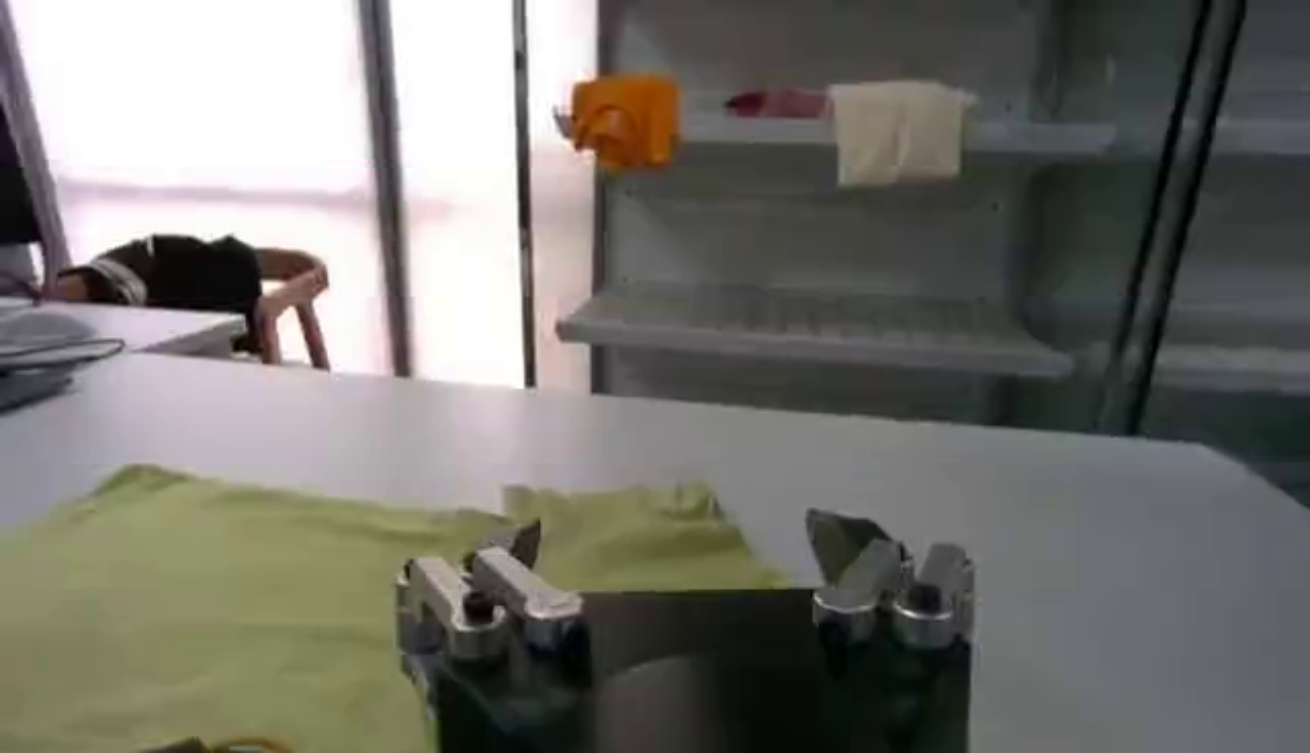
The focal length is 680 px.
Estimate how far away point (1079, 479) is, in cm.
54.8
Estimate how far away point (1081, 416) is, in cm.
110.9
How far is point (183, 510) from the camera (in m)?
0.463
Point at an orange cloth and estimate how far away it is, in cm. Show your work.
Pixel: (625, 105)
Edge pixels: (572, 122), (676, 122)
Span in the image = 676 − 572 = 104 px
Physical span ≈ 18.0 cm
Depth = focal length × physical span ÷ span in the image = 680 × 18.0 ÷ 104 = 117.7 cm
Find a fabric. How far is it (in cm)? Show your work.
Pixel: (897, 119)
Edge pixels: (836, 134), (961, 134)
Span in the image = 961 − 836 = 125 px
Physical span ≈ 19.2 cm
Depth = focal length × physical span ÷ span in the image = 680 × 19.2 ÷ 125 = 104.4 cm
